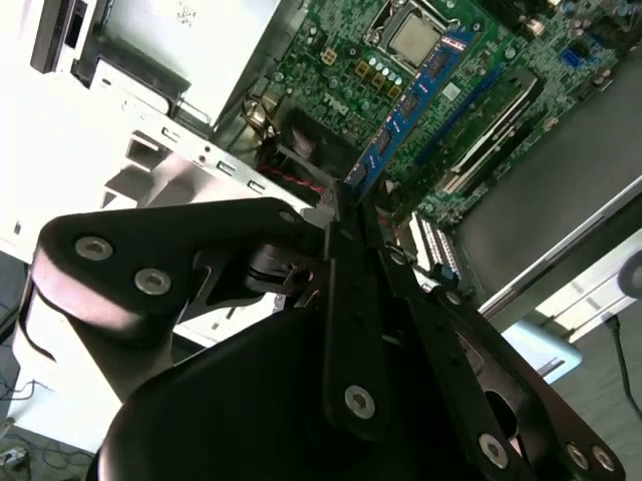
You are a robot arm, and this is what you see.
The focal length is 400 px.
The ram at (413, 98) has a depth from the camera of 14.6 cm.
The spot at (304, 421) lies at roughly 6.6 cm from the camera.
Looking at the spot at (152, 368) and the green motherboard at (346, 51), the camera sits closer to the spot at (152, 368).
